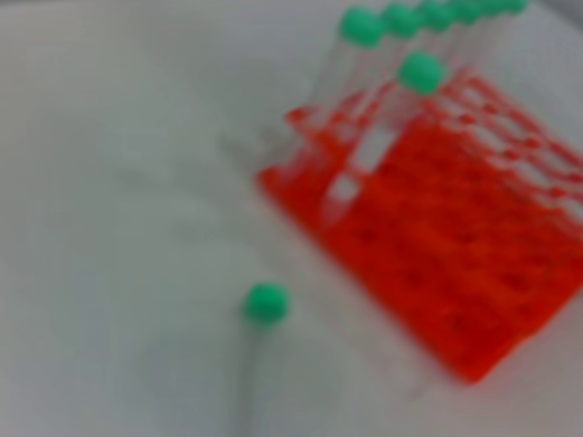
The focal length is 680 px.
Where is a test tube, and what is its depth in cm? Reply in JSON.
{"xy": [422, 73], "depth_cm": 32.0}
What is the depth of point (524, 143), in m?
0.469
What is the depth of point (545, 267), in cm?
37.2
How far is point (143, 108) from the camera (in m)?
0.419
